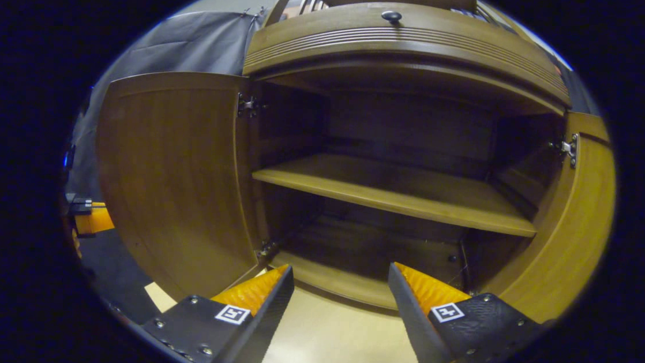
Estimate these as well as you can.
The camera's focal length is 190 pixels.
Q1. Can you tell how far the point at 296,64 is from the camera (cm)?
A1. 21.2 cm

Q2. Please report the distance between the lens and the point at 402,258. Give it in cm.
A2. 47.2 cm

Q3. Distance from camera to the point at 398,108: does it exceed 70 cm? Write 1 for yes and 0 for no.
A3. 0

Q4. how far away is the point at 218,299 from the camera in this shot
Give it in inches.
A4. 3.0 in

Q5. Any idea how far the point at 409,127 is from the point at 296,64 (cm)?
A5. 32.0 cm

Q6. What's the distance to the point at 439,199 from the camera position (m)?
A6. 0.230 m

